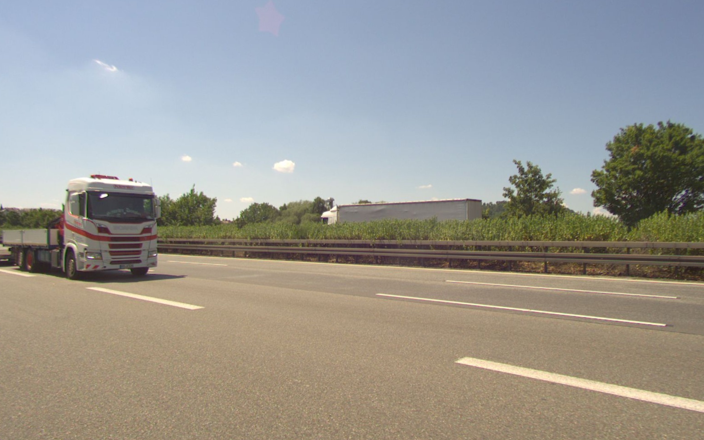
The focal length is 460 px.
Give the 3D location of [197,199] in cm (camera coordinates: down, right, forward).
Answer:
(-328, -2599, 7768)

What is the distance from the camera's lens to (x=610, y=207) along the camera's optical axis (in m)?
36.1

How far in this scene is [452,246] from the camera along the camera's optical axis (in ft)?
62.2

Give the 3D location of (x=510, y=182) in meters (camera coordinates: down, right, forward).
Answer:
(-3.23, 14.17, 40.47)

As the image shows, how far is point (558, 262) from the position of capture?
52.1 feet

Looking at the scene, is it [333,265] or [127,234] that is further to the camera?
[333,265]

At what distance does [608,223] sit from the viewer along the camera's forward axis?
54.8 feet

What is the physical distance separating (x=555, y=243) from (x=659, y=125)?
24374 mm

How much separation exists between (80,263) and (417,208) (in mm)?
26373

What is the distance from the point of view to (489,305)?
30.8 feet

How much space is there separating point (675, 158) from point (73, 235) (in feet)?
115

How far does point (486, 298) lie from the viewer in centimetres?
1088

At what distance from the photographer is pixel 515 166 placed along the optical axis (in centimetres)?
4147

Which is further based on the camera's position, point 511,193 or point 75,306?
point 511,193

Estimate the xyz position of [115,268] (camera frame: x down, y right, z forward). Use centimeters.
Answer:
(188, -937, 1826)

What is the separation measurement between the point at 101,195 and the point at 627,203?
34.6 metres

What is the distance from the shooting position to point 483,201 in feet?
112

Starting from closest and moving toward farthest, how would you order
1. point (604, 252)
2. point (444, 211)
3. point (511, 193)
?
1. point (604, 252)
2. point (444, 211)
3. point (511, 193)

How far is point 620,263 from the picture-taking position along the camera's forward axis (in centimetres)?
1459

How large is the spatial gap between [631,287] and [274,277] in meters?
11.6

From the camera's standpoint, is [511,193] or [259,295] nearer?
[259,295]

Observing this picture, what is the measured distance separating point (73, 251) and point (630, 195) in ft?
118

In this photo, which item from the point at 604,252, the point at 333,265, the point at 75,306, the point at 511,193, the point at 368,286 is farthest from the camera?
the point at 511,193
